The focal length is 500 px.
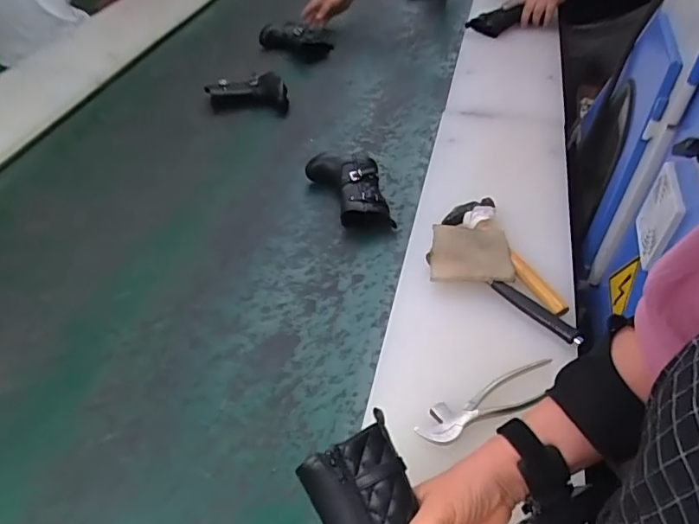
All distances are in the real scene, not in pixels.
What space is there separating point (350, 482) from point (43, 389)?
0.495 m

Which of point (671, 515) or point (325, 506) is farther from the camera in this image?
point (325, 506)

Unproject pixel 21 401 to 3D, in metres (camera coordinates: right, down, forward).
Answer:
(-0.430, 0.183, 0.657)

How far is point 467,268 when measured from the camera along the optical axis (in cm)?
71.4

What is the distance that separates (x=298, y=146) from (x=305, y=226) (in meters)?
0.264

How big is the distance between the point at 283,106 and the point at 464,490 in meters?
0.993

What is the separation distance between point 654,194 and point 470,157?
0.487 metres

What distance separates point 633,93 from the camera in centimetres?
77.2

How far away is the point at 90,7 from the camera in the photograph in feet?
7.050

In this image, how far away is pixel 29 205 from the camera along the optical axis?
97.8 cm

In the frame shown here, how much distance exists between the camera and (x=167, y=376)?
0.696 meters

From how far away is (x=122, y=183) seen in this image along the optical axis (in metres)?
0.972

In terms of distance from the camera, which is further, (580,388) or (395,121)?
(395,121)

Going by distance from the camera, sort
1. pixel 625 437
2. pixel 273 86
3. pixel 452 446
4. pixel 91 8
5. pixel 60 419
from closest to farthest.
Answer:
pixel 625 437, pixel 452 446, pixel 60 419, pixel 273 86, pixel 91 8

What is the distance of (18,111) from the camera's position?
116.8 cm

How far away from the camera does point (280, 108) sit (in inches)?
46.48

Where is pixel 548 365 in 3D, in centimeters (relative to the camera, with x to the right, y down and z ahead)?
(24.8, 12.8, 62.3)

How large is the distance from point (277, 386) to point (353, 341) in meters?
0.125

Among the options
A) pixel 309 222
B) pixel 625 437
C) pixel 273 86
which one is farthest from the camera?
pixel 273 86

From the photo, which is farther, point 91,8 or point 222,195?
point 91,8

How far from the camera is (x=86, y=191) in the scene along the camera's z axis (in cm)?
96.9

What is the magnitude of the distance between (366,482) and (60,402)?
473mm

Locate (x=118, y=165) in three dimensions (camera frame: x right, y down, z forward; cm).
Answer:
(-47.4, -19.7, 102.6)
